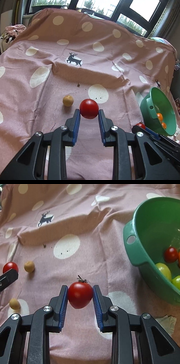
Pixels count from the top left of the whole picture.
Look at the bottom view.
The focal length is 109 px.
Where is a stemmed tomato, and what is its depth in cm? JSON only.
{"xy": [80, 295], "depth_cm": 10.7}
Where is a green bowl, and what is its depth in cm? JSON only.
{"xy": [137, 252], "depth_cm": 10.9}
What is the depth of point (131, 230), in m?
0.125
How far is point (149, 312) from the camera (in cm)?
12.6
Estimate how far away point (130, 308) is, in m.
0.118
